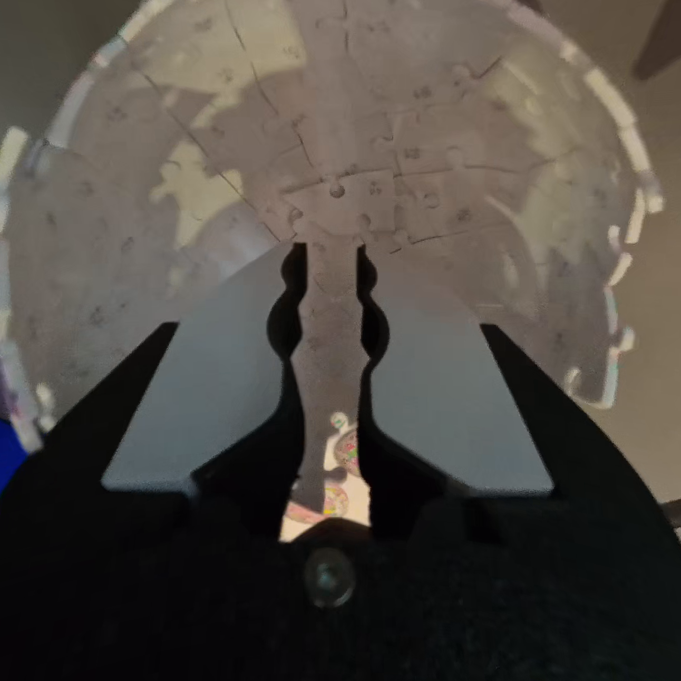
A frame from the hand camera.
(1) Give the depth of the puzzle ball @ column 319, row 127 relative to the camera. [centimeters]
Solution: 12.2
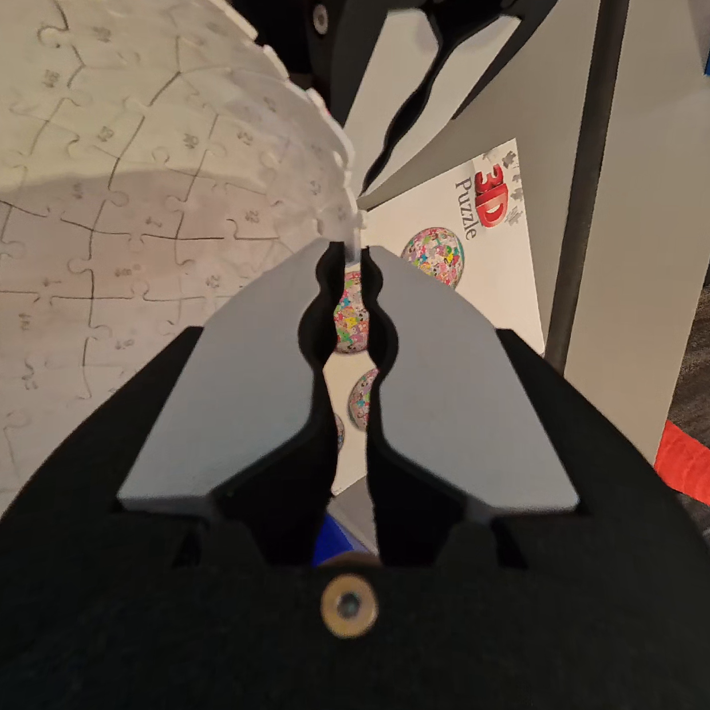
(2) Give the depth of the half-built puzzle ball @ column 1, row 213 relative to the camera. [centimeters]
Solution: 13.7
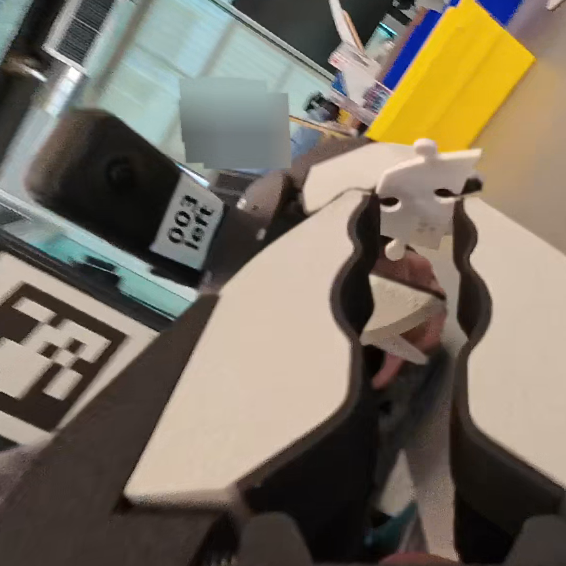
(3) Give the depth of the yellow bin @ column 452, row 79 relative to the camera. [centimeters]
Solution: 57.7
